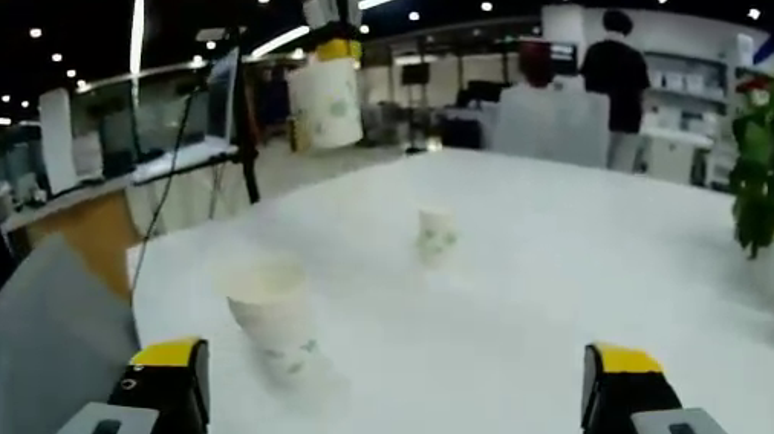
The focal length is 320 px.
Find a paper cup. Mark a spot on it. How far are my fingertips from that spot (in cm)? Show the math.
Where the fingertips would meet: at (418, 335), depth ≈ 12.8 cm
Paper cup: at (323, 90), depth ≈ 28.4 cm
Forward = object depth - fingertip depth = 28.4 - 12.8 = 15.6 cm
Right of the fingertips ≈ -7.4 cm
Down from the fingertips ≈ -16.0 cm
Straight-line distance = sqrt(forward^2 + right^2 + down^2) = sqrt(15.6^2 + (-7.4)^2 + (-16.0)^2) = 23.5 cm
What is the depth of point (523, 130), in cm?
113.4
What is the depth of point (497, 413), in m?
0.21
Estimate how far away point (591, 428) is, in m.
0.06
